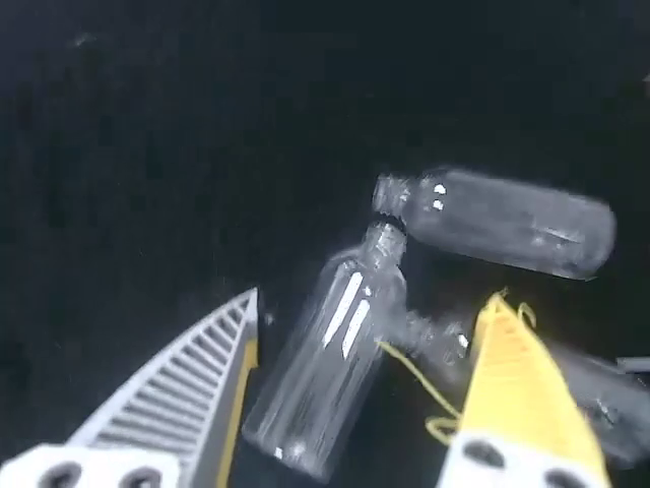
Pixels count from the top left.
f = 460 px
In reality, the bottle at (301, 419) is 4 cm wide.
The distance between the lens and the bottle at (301, 419) is 19 cm.
The longest measurement of the bottle at (301, 419) is around 11 cm.
